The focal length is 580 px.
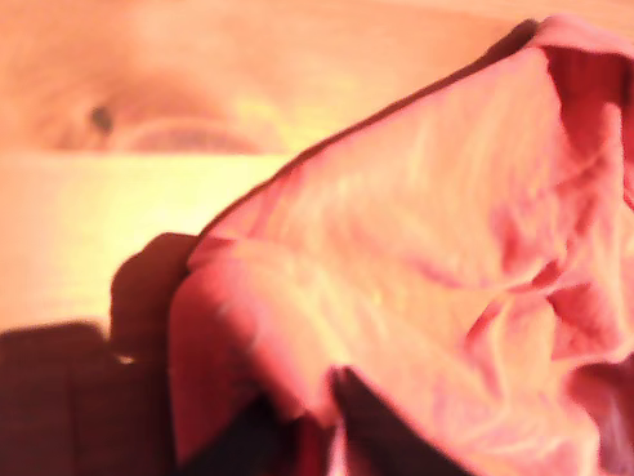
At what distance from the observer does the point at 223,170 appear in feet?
0.51

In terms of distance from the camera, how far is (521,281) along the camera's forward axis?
189 millimetres

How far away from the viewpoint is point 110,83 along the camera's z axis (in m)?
0.14

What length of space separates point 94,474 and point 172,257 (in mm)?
55

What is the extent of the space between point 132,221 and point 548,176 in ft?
0.44

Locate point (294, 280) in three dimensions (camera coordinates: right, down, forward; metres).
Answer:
(-0.005, 0.010, 0.140)

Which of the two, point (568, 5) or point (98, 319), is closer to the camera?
point (98, 319)

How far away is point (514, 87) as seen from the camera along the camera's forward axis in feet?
0.62

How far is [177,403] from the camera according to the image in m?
0.13

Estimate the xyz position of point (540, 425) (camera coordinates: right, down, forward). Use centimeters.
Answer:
(7.0, 5.9, 18.4)

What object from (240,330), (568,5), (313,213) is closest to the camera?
(240,330)

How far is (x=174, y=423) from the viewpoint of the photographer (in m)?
0.14

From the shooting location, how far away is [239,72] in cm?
16.0

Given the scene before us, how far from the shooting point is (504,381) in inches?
7.10

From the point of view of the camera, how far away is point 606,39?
199mm

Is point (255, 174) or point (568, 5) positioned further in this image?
point (568, 5)

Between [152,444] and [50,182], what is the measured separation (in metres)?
0.07

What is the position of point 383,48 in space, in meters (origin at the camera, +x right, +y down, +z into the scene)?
(0.020, -0.059, 0.184)

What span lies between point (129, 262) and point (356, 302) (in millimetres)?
59

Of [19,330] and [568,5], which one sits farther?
[568,5]

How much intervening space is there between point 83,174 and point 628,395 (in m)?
0.20

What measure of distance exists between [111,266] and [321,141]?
7.0 centimetres

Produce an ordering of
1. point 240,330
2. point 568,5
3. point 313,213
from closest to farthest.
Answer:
1. point 240,330
2. point 313,213
3. point 568,5
